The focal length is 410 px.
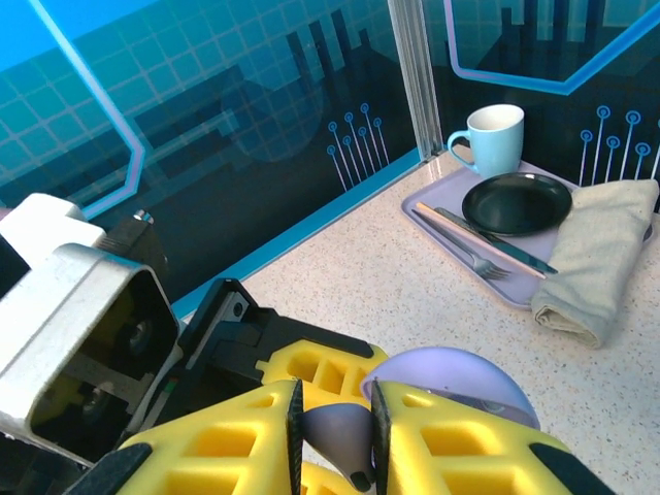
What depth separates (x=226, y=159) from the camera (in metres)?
0.669

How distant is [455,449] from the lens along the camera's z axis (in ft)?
0.232

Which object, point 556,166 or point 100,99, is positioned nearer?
point 100,99

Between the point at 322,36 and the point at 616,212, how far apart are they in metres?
0.508

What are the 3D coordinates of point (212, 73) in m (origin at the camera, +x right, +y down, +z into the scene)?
(-0.178, -0.267, 0.603)

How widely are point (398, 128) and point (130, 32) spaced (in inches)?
19.70

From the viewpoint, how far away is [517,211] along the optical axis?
60.0 centimetres

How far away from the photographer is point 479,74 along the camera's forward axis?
0.667 metres

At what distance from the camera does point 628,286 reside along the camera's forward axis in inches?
18.50

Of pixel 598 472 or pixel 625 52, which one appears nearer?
pixel 598 472

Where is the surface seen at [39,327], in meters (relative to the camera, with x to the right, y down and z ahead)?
(-0.056, 0.014, 0.076)

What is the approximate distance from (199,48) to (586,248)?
1.934 feet

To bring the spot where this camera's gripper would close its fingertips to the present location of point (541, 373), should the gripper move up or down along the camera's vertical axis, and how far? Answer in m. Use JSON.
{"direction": "down", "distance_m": 0.096}

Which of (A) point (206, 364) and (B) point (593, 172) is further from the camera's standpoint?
(B) point (593, 172)

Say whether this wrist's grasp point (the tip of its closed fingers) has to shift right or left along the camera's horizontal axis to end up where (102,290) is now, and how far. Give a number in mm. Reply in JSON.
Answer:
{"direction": "left", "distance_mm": 48}

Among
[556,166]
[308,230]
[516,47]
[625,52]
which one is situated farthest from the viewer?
[308,230]

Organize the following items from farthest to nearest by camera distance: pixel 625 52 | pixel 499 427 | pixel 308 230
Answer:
pixel 308 230, pixel 625 52, pixel 499 427

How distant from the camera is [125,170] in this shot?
0.599 m

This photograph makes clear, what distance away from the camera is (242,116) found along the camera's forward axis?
0.652 metres

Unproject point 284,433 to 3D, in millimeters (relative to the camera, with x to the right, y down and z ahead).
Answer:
(-8, 30, 67)

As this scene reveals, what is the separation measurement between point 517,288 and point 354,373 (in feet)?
1.453

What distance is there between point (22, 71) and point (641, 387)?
2.545 feet

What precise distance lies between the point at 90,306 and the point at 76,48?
0.578 m

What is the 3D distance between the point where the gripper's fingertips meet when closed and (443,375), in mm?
32

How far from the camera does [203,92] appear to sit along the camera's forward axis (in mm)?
607

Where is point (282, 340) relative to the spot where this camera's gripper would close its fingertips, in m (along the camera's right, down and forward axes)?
(-0.018, -0.004, 0.045)

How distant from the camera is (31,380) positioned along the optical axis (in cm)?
7.3
